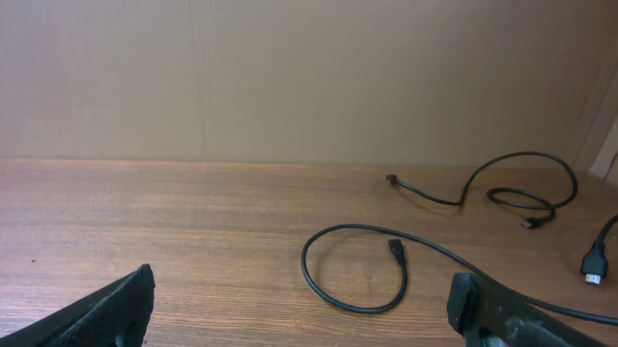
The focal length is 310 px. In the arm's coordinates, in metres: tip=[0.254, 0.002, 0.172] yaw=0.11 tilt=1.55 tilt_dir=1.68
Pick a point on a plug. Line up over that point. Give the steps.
Plug: at (593, 269)
Going straight down, the gripper lands: below the image
Error right in the image ≈ 0.328 m
Error up in the image ≈ 0.205 m
Image right, in the arm's axes = (cos(yaw), sin(yaw)) = (cos(0.11), sin(0.11)) = (0.994, 0.110)
Image up, in the arm's axes = (-sin(yaw), cos(yaw)) = (-0.110, 0.994)
Move = error right × image right + error up × image up = 0.328 × (0.994, 0.110) + 0.205 × (-0.110, 0.994) = (0.303, 0.240) m
Goal = tip + move = (0.254, 0.002) + (0.303, 0.240) = (0.557, 0.242) m
Distance to move = √(0.303² + 0.240²) = 0.387 m
Lined up before the move (within 0.02 m)? 0.387 ≥ 0.02, so no
